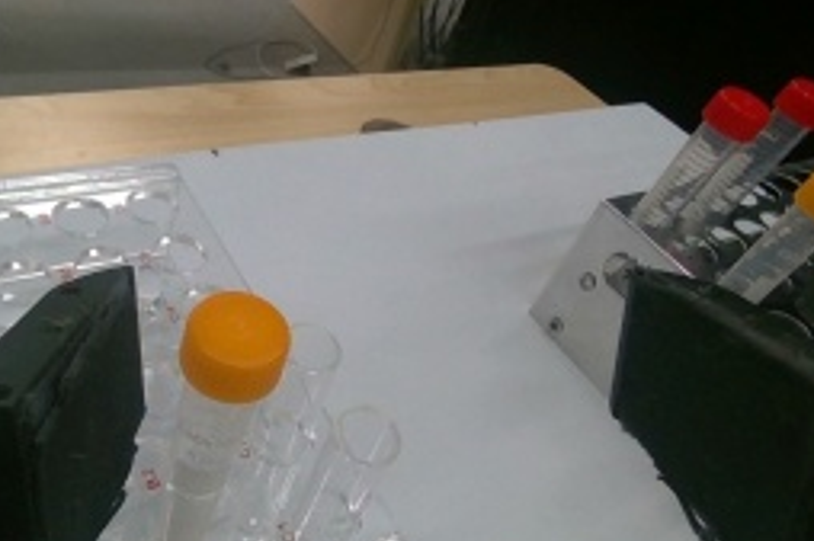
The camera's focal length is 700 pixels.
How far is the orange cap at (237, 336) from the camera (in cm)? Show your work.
Real size ≈ 2.2 cm
Edges: (221, 401), (248, 292)
Size in the image = √((248 − 221)² + (401 − 292)²) = 112 px
Depth = focal length × real size ÷ size in the image = 700 × 2.2 ÷ 112 = 13.8 cm
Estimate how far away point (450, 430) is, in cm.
28.8
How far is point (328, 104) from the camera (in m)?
0.500
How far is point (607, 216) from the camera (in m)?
0.304
